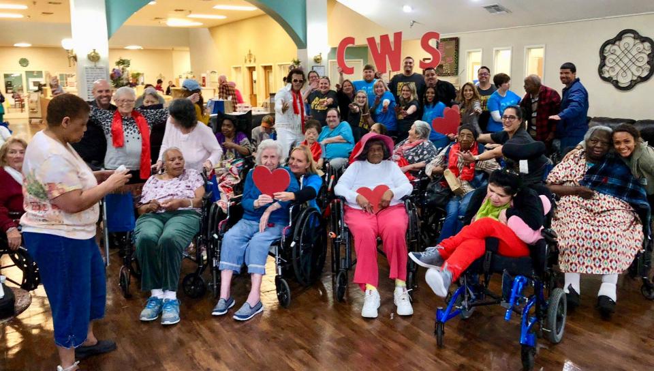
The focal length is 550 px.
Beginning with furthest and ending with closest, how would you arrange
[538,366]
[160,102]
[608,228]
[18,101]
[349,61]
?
[18,101] → [349,61] → [160,102] → [608,228] → [538,366]

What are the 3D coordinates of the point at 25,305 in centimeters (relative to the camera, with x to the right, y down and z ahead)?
(-137, 55, 248)

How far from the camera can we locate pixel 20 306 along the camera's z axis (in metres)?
2.46

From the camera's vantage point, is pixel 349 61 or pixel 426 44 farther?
pixel 349 61

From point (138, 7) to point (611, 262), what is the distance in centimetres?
670

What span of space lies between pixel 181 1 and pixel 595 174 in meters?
9.30

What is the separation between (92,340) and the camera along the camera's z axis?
9.04ft

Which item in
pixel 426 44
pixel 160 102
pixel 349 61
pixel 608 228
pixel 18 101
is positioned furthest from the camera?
pixel 18 101

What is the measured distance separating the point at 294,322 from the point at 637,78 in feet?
20.1

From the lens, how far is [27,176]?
2.19 m

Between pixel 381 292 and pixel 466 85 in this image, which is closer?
pixel 381 292

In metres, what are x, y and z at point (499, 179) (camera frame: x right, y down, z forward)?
(0.87, -0.03, 2.75)

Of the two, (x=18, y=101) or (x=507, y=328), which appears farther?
(x=18, y=101)

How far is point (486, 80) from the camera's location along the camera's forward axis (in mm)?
5703

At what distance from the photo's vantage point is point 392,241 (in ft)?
10.7

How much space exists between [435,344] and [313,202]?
125cm

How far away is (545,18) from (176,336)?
23.3ft

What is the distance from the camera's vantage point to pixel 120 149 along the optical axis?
3.79m

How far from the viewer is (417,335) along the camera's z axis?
2.93 metres

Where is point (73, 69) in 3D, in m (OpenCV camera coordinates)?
(-8.87, -4.04, 19.06)

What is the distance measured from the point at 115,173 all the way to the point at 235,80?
44.9 ft

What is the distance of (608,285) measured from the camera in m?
3.18

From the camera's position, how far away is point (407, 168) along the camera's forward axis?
13.9 ft
